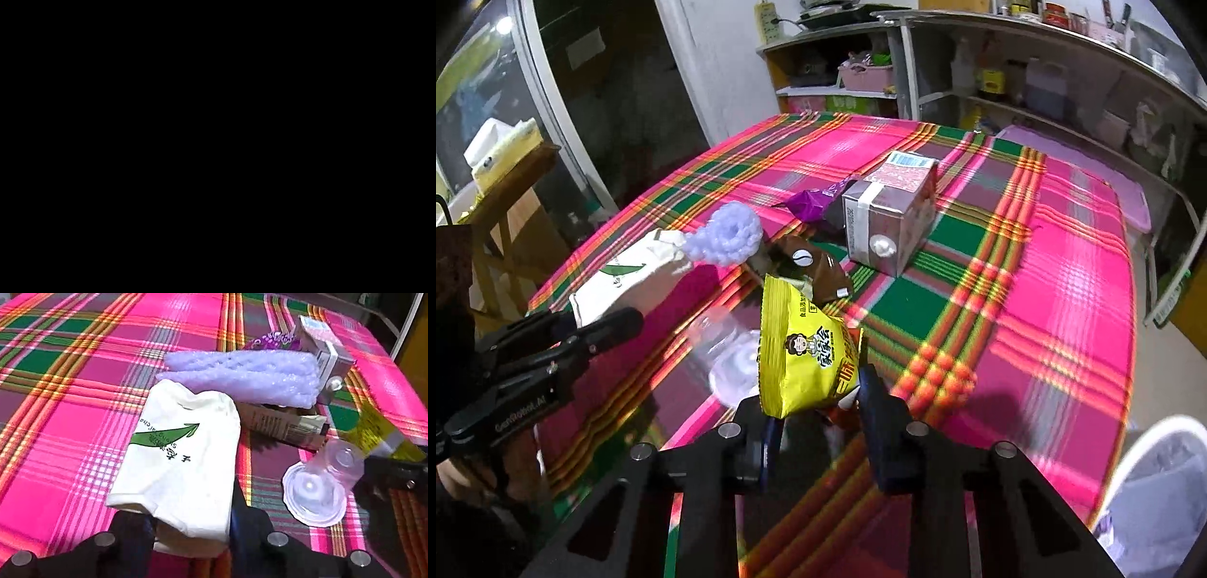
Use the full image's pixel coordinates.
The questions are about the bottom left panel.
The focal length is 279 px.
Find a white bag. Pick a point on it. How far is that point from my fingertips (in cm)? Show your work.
Where the fingertips would meet: pixel (192, 485), depth ≈ 13.1 cm
White bag: pixel (182, 459), depth ≈ 10.8 cm
Ahead = object depth − fingertip depth = 10.8 − 13.1 = -2.3 cm
Right of the fingertips ≈ -0.4 cm
Down from the fingertips ≈ -1.7 cm
Total distance = √(ahead² + right² + down²) = √((-2.3)² + (-0.4)² + (-1.7)²) = 2.9 cm
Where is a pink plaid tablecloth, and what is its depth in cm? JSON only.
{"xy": [51, 423], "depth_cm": 17.8}
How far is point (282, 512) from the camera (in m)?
0.15
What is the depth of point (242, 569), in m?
0.07
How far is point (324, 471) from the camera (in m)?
0.17
